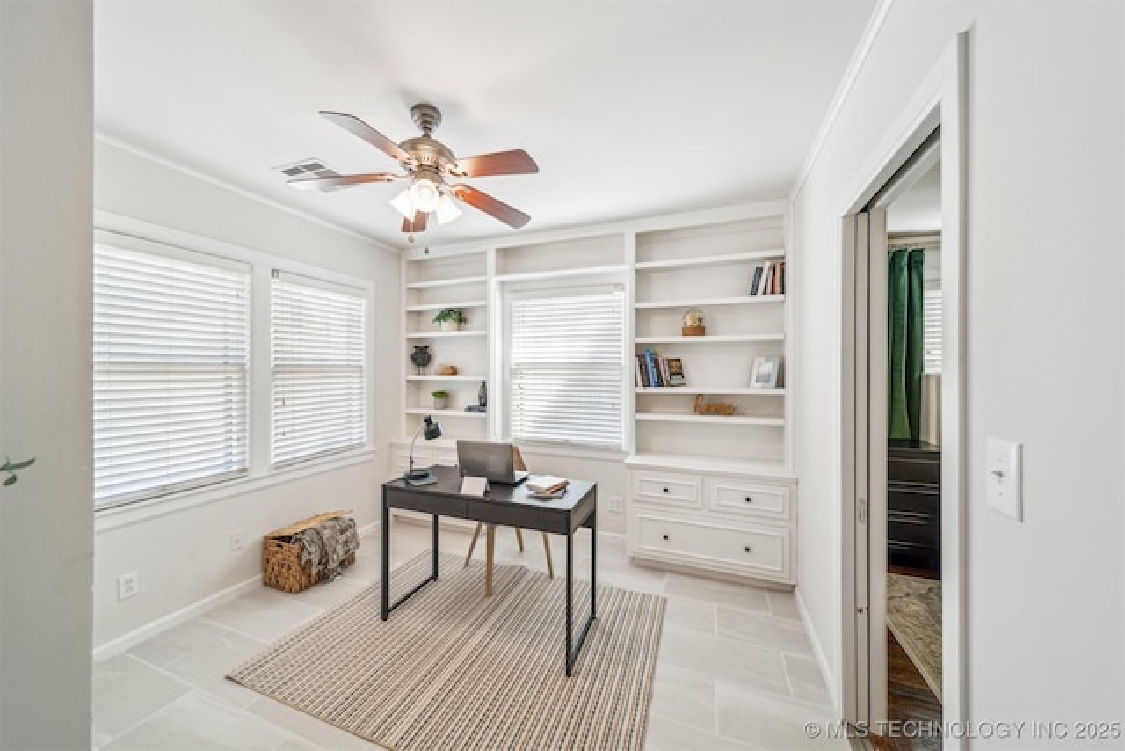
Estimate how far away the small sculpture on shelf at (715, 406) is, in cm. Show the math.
Edges: (693, 404), (735, 407)
True size ≈ 31.5 cm
Apparent size = sqrt((735 - 693)^2 + (407 - 404)^2) = 42 px
Focal length ≈ 430 px
Distance from the camera = focal length * true size / apparent size = 430 * 31.5 / 42 = 322.5 cm
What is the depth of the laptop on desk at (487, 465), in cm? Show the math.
Edges: (457, 461), (525, 464)
True size ≈ 37.6 cm
Apparent size = sqrt((525 - 457)^2 + (464 - 461)^2) = 68 px
Distance from the camera = focal length * true size / apparent size = 430 * 37.6 / 68 = 237.8 cm
